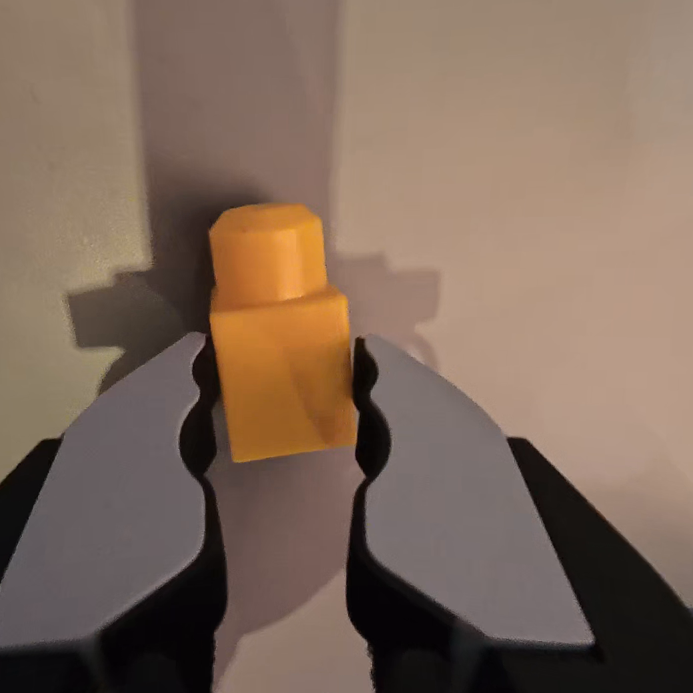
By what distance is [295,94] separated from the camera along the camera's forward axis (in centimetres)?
13.6

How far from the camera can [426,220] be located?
0.508 ft

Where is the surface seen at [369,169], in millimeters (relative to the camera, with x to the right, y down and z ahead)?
(4, -46, 146)

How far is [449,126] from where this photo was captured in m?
0.15

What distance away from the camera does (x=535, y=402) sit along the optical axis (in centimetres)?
18.4

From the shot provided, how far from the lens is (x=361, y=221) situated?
0.492 ft

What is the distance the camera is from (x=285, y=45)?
13.2cm

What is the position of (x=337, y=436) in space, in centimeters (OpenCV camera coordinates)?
(-0.4, 2.3, 13.4)

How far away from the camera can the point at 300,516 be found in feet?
0.57

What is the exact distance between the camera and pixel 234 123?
13.4 cm

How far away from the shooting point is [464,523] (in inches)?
3.11

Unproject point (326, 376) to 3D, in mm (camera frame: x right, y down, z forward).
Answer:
(-6, 8, 128)
